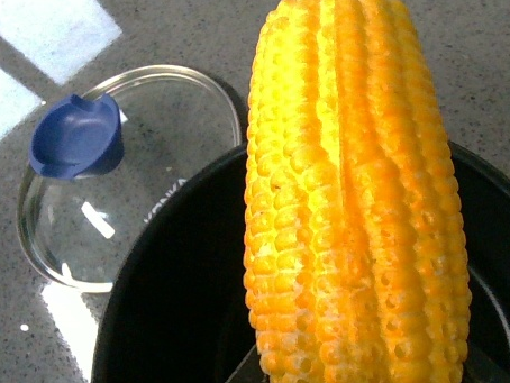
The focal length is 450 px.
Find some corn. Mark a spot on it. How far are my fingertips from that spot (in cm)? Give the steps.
Where the fingertips would meet: at (357, 337), depth ~ 10.0 cm
Corn: at (351, 244), depth ~ 7.5 cm
Ahead = object depth - fingertip depth = 7.5 - 10.0 = -2.5 cm
Right of the fingertips ~ -0.3 cm
Down from the fingertips ~ -2.1 cm
Distance = sqrt(ahead**2 + right**2 + down**2) = sqrt((-2.5)**2 + (-0.3)**2 + (-2.1)**2) = 3.3 cm
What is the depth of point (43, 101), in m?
0.333
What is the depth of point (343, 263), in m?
0.075
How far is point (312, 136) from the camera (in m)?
0.084
